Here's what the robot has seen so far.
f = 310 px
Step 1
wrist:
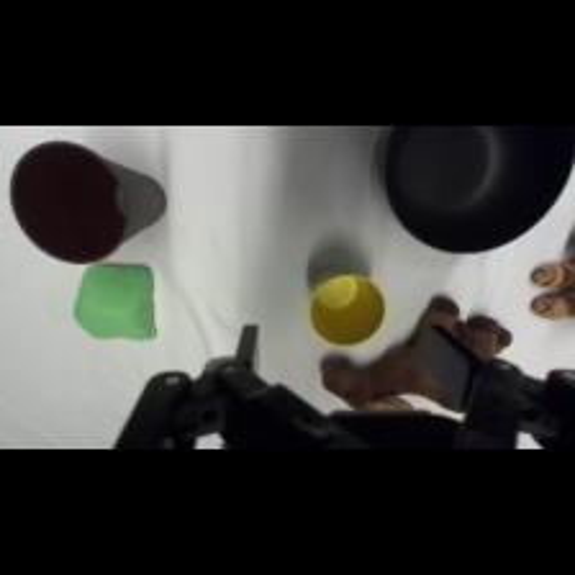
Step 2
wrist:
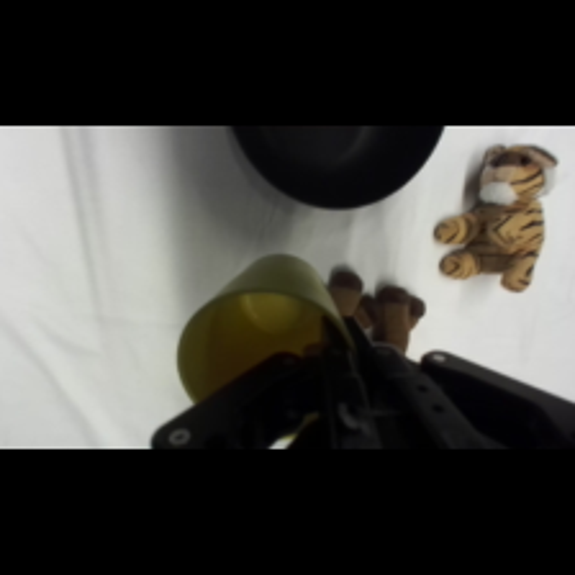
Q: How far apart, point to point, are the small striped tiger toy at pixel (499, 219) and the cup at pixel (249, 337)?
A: 9.9 inches
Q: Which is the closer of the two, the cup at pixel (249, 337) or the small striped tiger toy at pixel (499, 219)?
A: the cup
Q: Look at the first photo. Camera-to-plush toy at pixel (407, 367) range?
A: 14.7 inches
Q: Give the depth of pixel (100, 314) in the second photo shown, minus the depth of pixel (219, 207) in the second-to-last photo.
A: -2.9 inches
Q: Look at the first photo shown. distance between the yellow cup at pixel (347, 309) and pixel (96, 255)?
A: 10.7 inches
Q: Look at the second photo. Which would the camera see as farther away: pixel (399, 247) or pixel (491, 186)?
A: pixel (399, 247)
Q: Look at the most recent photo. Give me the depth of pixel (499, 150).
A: 11.9 inches
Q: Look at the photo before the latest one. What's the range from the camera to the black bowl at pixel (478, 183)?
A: 13.8 inches
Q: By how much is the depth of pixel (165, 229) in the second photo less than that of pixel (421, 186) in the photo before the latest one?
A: 2.6 inches
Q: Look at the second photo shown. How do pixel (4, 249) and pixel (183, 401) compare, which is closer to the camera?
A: pixel (4, 249)
